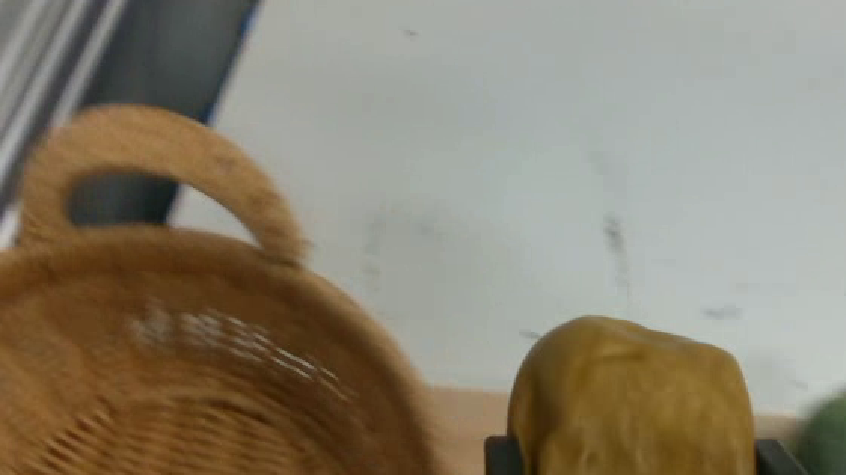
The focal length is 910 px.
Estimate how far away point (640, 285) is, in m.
0.409
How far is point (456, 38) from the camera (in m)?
0.470
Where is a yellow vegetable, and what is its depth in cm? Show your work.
Pixel: (631, 421)
Edge pixels: (527, 470), (754, 470)
Span in pixels = 754 - 527 = 227 px
Real span: about 4.0 cm
Distance from the camera = focal length * real span / span in pixels = 910 * 4.0 / 227 = 16.0 cm
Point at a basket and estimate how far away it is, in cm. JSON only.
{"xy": [208, 410], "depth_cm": 38.8}
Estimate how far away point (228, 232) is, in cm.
42.8
